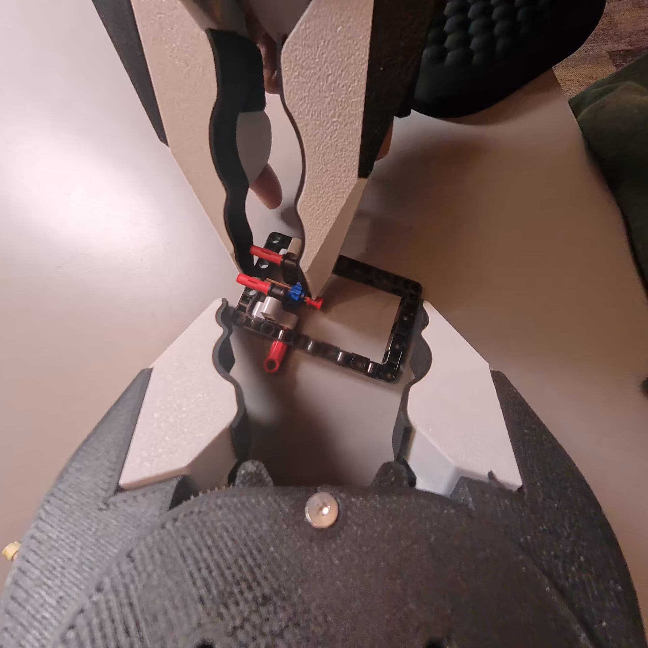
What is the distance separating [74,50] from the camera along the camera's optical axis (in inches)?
7.69

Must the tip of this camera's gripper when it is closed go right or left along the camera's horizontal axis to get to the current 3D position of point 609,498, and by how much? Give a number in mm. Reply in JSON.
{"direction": "right", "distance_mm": 136}

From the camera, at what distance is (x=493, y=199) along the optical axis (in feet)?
0.559

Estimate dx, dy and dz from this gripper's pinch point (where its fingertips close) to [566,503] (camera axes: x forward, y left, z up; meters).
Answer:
(-0.098, -0.049, -0.051)

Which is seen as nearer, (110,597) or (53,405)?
(110,597)

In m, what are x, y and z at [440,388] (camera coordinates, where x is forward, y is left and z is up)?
(0.081, -0.035, -0.019)

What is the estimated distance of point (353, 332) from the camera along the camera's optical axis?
14.8cm

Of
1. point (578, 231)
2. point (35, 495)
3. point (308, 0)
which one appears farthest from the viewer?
point (578, 231)

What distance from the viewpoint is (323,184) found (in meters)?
0.093

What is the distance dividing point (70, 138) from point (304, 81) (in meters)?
0.194

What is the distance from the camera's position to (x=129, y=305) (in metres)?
0.149

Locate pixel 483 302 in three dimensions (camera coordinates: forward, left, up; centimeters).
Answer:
(15.4, -9.0, 1.2)

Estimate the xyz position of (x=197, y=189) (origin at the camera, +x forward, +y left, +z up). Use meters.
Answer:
(0.110, 0.051, 0.054)

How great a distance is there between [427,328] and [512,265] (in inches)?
3.72

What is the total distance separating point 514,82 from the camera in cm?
18.4

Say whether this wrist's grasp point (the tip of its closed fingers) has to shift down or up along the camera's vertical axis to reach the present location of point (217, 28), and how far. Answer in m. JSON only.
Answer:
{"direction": "up", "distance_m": 0.075}

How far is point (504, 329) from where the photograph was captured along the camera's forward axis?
0.150m

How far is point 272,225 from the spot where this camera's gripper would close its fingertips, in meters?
0.055

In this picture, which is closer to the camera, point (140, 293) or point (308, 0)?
point (308, 0)

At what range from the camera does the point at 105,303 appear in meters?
0.149

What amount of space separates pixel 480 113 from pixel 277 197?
15.7cm

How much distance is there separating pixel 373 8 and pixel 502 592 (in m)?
0.120

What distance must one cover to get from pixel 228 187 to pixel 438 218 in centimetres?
12.4

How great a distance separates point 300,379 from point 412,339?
0.210ft

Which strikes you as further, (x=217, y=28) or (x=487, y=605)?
(x=217, y=28)

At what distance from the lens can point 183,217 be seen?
6.44 inches

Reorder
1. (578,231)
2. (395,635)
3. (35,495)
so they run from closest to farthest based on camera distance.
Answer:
(395,635), (35,495), (578,231)
